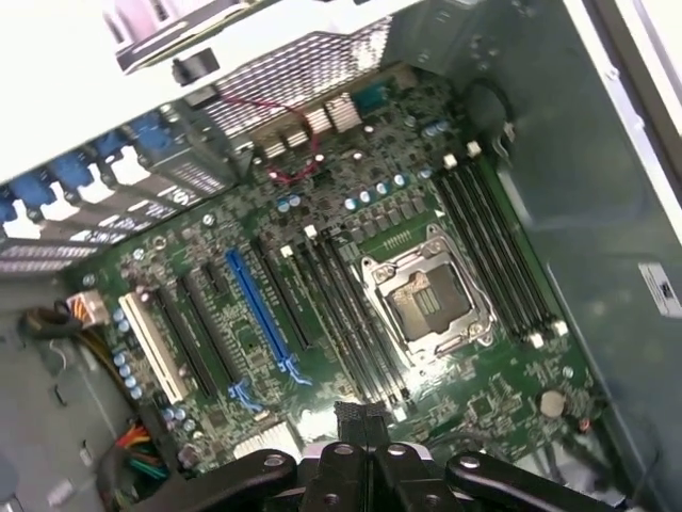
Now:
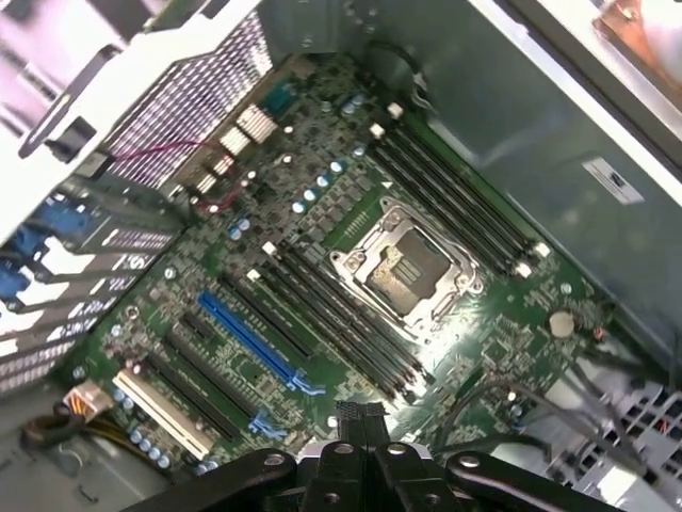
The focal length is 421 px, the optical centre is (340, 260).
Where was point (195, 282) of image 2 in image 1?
[228, 237]
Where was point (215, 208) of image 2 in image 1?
[274, 176]
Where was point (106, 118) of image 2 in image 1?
[233, 59]
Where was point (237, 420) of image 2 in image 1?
[218, 380]
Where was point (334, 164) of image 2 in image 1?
[398, 177]
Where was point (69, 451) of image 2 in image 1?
[58, 350]
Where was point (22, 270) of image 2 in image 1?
[91, 167]
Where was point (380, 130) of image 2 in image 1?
[453, 162]
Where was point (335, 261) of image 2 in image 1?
[364, 267]
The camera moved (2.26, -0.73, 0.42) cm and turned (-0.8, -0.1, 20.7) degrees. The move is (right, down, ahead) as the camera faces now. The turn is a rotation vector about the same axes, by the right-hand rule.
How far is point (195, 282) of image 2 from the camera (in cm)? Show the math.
In image 1: (228, 237)
Lens distortion: small
Corrected for the turn = (228, 237) rotated by (0.8, 0.1, -20.7) degrees = (227, 272)
Disparity in x = 227 - 195 = 32 px
Pixels from centre = 227 - 340 = -113 px
Depth = (focal length · move right - pixels from centre · move ahead) / disparity = (421 · 2.26 - (-113) · 0.42) / 32 = (951.46 - (-47.46)) / 32 = 998.92 / 32 = 31.2 cm
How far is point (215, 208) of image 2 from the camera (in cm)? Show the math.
In image 1: (274, 176)
Lens distortion: small
Corrected for the turn = (274, 176) rotated by (0.8, 0.1, -20.7) degrees = (248, 199)
Disparity in x = 248 - 215 = 33 px
Pixels from centre = 248 - 340 = -92 px
Depth = (focal length · move right - pixels from centre · move ahead) / disparity = (421 · 2.26 - (-92) · 0.42) / 33 = (951.46 - (-38.64)) / 33 = 990.1 / 33 = 30.0 cm
